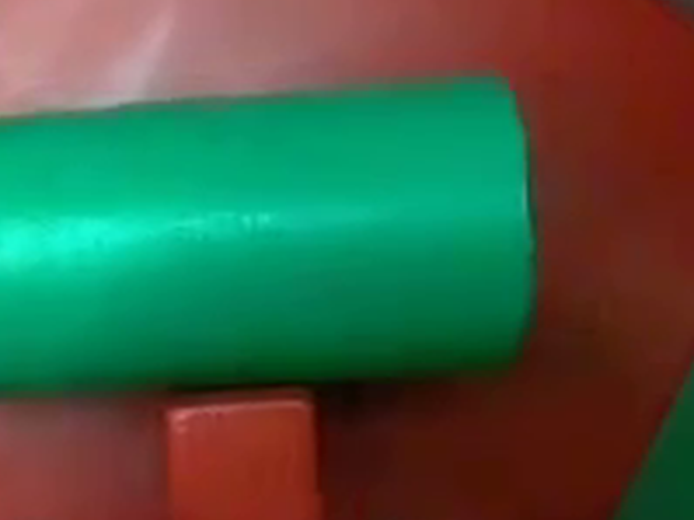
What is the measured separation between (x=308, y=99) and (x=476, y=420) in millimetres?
41

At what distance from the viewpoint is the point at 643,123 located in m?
0.126

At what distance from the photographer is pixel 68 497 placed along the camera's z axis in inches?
4.78

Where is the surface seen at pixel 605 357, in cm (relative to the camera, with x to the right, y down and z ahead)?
(2.6, 1.1, 12.6)

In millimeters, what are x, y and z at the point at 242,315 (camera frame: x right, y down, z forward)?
(-9, 5, 99)

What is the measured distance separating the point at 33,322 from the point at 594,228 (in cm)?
6.0

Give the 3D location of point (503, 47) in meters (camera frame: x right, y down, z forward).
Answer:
(0.015, -0.021, 0.125)

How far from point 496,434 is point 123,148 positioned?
52mm

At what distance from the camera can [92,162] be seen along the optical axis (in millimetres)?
98

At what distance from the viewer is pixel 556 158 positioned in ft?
0.412

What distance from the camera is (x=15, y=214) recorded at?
0.095 metres

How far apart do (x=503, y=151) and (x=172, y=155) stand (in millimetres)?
28

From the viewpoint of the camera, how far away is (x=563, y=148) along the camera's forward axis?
0.125 metres

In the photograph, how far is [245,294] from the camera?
0.098 meters

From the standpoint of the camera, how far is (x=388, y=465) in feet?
0.409

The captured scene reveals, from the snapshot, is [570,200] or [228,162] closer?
[228,162]

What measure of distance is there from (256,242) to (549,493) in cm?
4.9

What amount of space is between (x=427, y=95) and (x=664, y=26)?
3.4 centimetres

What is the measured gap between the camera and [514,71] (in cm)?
12.5
